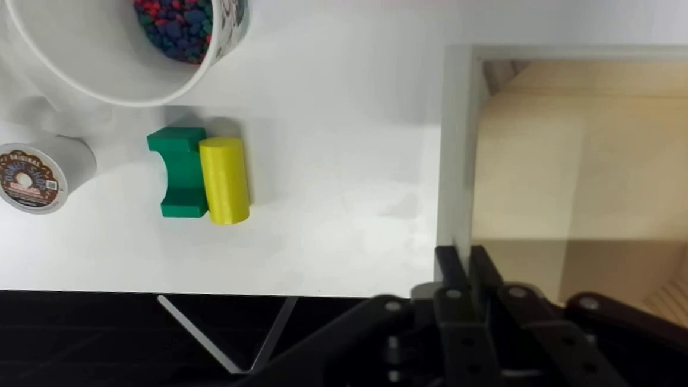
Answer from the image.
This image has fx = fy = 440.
Looking at this picture, how long is the yellow cylinder (mm)? Reply in plain English.
Answer: Best guess, 64 mm.
What is the true 3D distance from the green block at pixel (183, 178) to the yellow cylinder at pixel (224, 181) (mm)? Reply in plain English.
Answer: Estimated: 38 mm.
